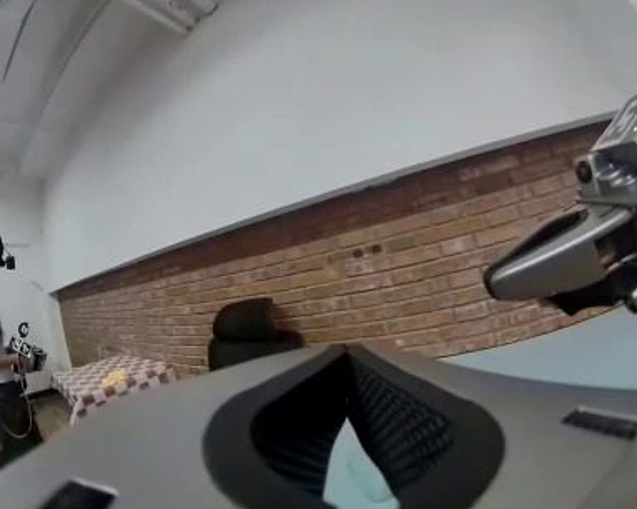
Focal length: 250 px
**What's the depth to point column 498, row 19? [cm] A rough figure will do. Tell me briefly.**
It's roughly 50 cm from the lens.

**What's the depth to point column 263, row 130? [cm] A rough figure will do. Tell me briefly.**
It's roughly 88 cm from the lens.

**What's the depth to point column 223, row 318? [cm] A rough figure will do. Tell me briefly.**
It's roughly 103 cm from the lens.

**What's the depth to point column 147, row 316? [cm] A rough figure will do. Tell me briefly.**
It's roughly 148 cm from the lens.

**What's the depth to point column 285, row 335? [cm] A rough figure will do. Tell me briefly.**
It's roughly 95 cm from the lens.

